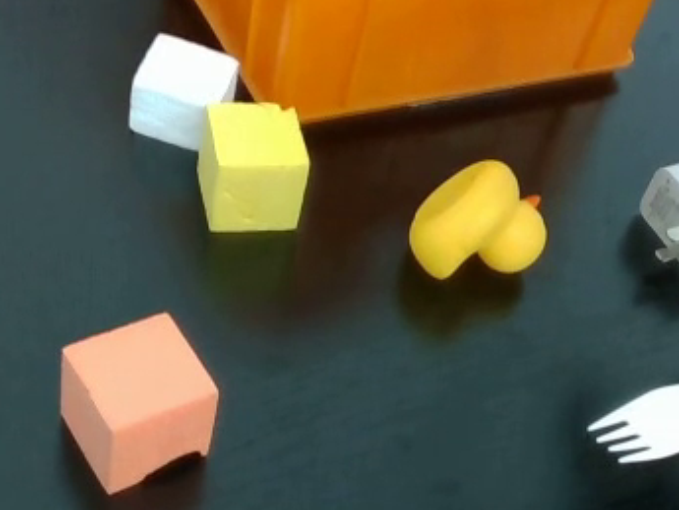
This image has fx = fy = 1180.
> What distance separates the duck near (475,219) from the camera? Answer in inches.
Approximately 18.2 inches.
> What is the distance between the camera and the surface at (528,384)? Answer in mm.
Approximately 448 millimetres.
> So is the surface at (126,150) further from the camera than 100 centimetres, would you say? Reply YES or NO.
NO.
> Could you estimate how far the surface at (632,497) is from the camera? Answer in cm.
Approximately 42.0 centimetres.
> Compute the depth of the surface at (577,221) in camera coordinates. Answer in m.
Approximately 0.518 metres.
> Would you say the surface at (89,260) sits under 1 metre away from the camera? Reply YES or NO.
YES.
